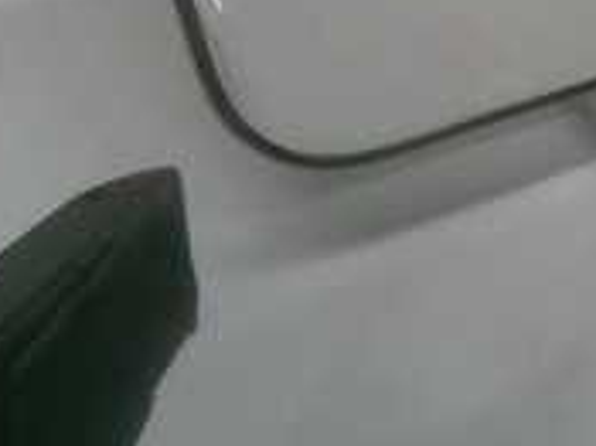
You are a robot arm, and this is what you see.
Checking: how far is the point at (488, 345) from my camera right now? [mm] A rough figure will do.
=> Approximately 179mm
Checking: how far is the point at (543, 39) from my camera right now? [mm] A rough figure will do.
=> Approximately 194mm
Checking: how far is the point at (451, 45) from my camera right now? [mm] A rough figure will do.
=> Approximately 189mm
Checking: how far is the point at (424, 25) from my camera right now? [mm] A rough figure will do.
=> Approximately 187mm
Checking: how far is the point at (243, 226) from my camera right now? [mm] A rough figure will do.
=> Approximately 210mm
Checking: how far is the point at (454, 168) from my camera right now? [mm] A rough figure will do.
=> Approximately 218mm
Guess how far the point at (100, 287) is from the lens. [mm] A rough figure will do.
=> Approximately 76mm
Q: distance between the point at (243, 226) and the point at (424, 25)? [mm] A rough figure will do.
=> Approximately 73mm
